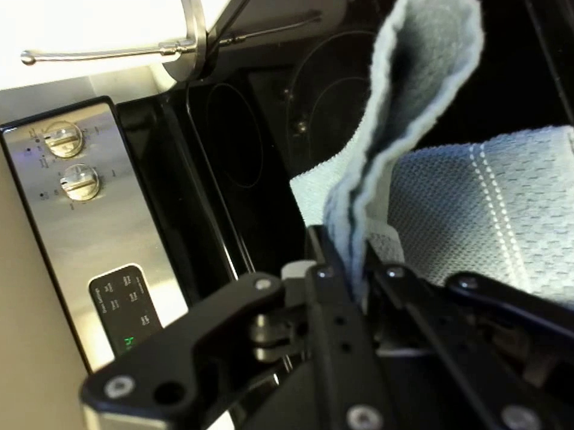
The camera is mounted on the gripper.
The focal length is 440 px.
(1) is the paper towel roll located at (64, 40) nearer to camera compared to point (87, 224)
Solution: yes
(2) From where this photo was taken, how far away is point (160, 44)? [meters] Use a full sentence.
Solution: Point (160, 44) is at a depth of 0.572 meters.
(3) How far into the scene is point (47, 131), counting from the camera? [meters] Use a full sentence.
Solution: Point (47, 131) appears at a camera distance of 0.597 meters.
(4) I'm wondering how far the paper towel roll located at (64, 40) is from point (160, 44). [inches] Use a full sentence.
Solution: Measured point to point, point (160, 44) and the paper towel roll located at (64, 40) are 4.6 inches apart.
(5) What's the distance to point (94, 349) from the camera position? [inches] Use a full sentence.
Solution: Measured from the camera, point (94, 349) is 23.1 inches away.
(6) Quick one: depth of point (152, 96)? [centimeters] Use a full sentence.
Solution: The camera sees point (152, 96) at a depth of 71.2 centimeters.
